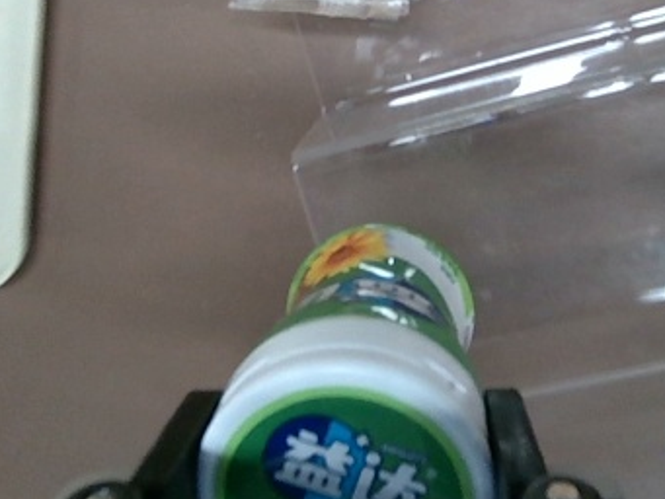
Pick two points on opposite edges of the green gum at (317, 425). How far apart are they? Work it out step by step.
Physical size ≈ 4.8 cm
Edge pixels: (207, 425), (486, 425)
Size in pixels = 486 − 207 = 279 px
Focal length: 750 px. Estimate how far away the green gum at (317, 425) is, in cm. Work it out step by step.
Depth = focal length × physical size ÷ size in pixels = 750 × 4.8 ÷ 279 = 12.9 cm
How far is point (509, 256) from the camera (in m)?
0.339
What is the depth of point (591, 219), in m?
0.332
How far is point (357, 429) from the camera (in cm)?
12.7
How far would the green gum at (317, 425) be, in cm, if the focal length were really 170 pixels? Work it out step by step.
Depth = focal length × physical size ÷ size in pixels = 170 × 4.8 ÷ 279 = 2.9 cm
